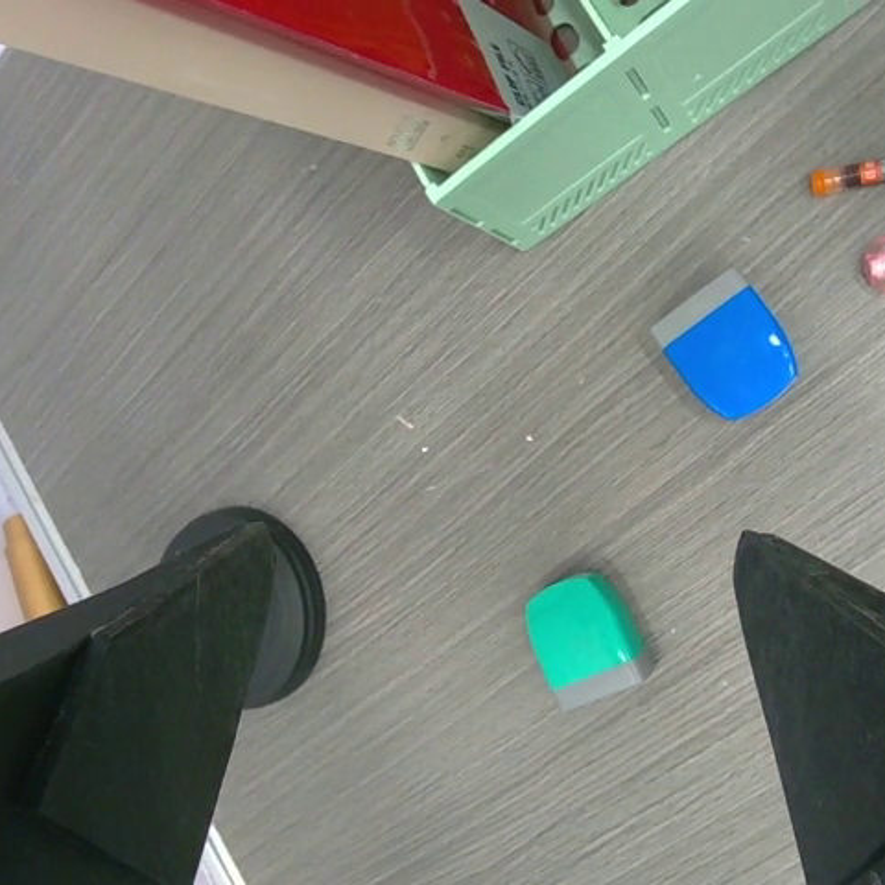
<question>From the camera, which is not to the left of the other, the green eraser at (x=587, y=644) or the black disc?</question>
<answer>The green eraser.</answer>
<question>If the blue eraser at (x=723, y=340) were pushed straight away from the green eraser at (x=587, y=644), which way would it move from the camera's view, left or right?</question>
<answer>Right.</answer>
<question>If the blue eraser at (x=723, y=340) were pushed straight toward the black disc, which way would it move from the camera's view, right or left?</question>
<answer>Left.</answer>
